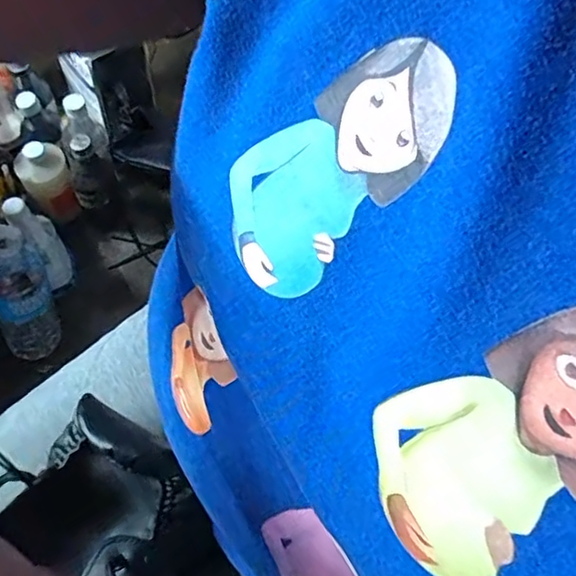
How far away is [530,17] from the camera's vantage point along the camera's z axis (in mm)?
140

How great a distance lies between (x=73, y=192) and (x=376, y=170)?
0.778 meters

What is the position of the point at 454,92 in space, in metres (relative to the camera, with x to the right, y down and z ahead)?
(0.046, -0.054, 0.161)

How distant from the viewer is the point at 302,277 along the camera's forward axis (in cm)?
19.4

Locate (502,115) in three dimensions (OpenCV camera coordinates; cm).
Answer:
(5.3, -4.3, 14.7)

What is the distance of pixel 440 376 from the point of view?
0.536 feet

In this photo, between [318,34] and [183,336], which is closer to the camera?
[318,34]

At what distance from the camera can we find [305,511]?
240 mm

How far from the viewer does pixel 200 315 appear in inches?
9.95

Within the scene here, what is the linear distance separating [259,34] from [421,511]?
6.18 inches

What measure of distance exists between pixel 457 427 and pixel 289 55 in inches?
4.94

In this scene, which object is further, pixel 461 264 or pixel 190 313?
pixel 190 313

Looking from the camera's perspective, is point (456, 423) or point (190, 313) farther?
point (190, 313)

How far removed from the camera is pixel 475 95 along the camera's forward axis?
152 millimetres

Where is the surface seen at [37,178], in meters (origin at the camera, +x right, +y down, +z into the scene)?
(-0.369, -0.161, 0.819)

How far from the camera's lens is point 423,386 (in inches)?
6.55

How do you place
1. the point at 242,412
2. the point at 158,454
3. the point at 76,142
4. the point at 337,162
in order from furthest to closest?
the point at 76,142
the point at 158,454
the point at 242,412
the point at 337,162

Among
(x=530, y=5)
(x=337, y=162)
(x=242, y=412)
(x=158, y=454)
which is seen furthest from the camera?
(x=158, y=454)

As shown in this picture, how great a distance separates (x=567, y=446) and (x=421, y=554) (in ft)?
0.172

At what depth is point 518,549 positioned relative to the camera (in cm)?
15.3

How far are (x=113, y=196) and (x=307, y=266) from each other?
0.803 m

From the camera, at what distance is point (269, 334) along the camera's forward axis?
0.205m

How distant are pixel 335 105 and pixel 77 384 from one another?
0.303m
